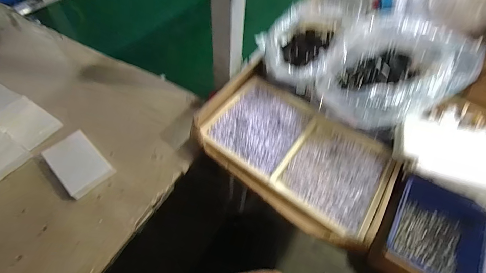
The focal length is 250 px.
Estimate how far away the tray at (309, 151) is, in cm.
46.0
